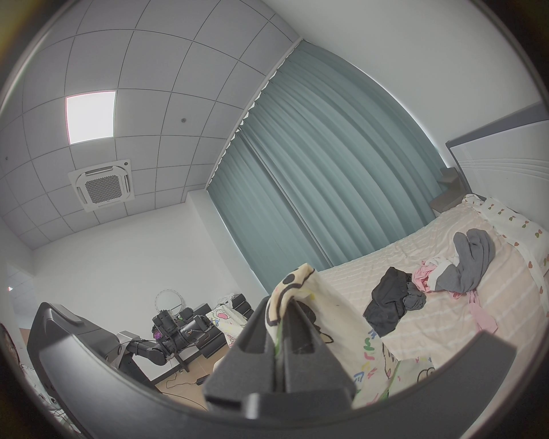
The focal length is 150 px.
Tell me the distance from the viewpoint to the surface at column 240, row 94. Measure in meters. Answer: 1.7
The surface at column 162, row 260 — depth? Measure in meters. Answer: 2.3
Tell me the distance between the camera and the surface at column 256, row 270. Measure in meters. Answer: 2.9
